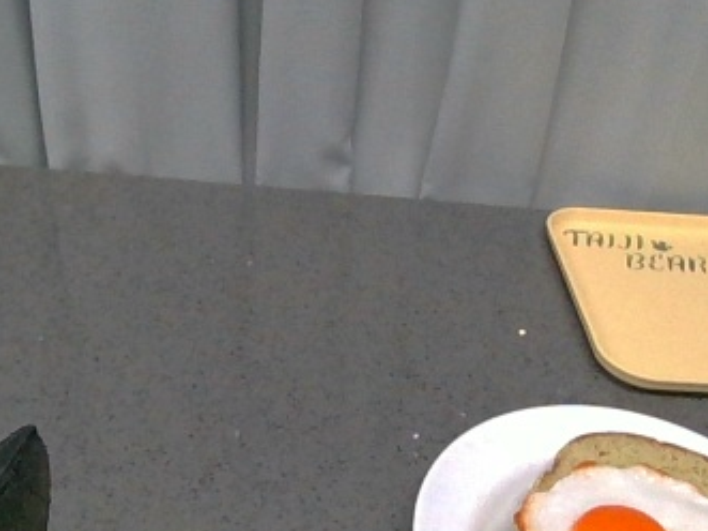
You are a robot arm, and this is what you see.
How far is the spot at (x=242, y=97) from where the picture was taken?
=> 729 mm or so.
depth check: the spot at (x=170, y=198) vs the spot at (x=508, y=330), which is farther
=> The spot at (x=170, y=198), it's more distant.
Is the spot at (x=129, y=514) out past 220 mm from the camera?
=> Yes
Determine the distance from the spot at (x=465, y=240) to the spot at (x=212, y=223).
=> They're about 208 mm apart.
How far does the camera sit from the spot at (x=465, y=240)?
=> The depth is 709 mm.
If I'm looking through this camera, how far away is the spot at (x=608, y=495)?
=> Roughly 391 mm.
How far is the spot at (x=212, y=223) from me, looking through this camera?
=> It's roughly 703 mm from the lens.
